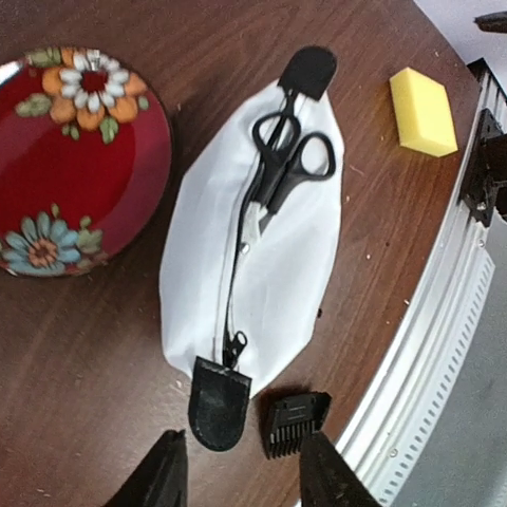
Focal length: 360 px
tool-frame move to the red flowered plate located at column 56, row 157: left 12.3 cm / up 6.6 cm / forward 15.0 cm
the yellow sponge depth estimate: 31.5 cm
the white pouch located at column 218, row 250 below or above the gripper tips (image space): above
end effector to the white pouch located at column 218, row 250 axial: 8.5 cm
